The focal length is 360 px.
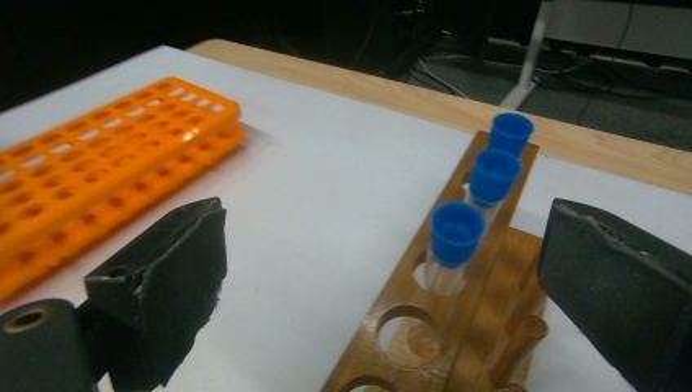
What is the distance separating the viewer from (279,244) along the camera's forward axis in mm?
269

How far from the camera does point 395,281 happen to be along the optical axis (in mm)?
142

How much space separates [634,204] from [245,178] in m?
0.32

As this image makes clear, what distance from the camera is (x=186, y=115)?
333mm

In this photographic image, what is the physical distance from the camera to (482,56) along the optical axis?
1538 mm

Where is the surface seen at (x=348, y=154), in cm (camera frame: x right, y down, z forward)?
(0.3, -3.9, 34.2)

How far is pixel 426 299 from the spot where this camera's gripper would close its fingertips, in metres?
0.04

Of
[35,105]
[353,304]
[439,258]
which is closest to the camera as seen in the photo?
[439,258]

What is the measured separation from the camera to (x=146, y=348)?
61mm

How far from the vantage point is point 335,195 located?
30.3cm

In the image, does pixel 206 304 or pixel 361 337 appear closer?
pixel 206 304

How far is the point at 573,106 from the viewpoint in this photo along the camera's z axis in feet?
4.88

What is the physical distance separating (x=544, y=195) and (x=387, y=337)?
6.93 inches

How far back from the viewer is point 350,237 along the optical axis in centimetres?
26.8

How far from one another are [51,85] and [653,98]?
215.4 cm

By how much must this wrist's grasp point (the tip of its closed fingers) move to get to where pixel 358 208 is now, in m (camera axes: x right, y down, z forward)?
(0.002, 0.004, 0.177)

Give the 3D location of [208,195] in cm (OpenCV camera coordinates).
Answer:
(-12.2, 0.0, 31.6)

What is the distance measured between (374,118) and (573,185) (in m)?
0.20

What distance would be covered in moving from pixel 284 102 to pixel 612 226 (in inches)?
15.54

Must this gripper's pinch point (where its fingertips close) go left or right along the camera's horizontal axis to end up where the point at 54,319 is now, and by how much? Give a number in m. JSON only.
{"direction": "left", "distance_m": 0.055}

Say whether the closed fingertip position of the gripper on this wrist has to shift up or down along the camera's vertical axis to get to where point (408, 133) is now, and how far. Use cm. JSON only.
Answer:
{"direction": "up", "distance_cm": 7.0}

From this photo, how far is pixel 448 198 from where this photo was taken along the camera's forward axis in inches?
6.77

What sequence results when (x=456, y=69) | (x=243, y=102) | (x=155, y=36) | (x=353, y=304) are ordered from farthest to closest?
(x=456, y=69) → (x=155, y=36) → (x=243, y=102) → (x=353, y=304)

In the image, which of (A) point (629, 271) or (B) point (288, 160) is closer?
(A) point (629, 271)

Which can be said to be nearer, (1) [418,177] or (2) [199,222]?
(2) [199,222]

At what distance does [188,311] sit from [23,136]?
1.612 feet

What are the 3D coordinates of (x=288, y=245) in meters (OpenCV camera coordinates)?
(-0.043, 0.038, 0.268)
